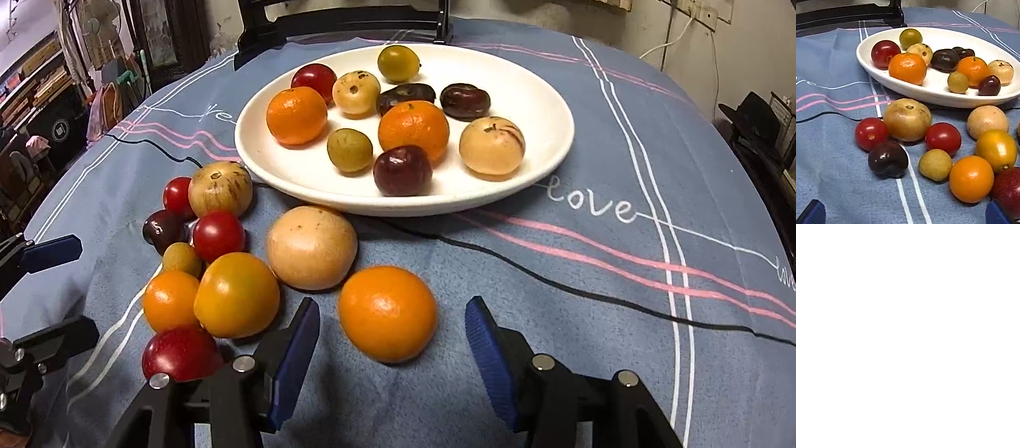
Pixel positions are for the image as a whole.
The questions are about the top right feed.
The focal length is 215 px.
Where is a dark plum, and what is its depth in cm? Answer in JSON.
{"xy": [887, 159], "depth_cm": 16.4}
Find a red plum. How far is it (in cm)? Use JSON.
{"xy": [1016, 190], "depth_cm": 13.7}
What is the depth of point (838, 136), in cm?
20.0
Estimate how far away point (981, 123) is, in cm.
20.1
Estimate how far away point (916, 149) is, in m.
0.200
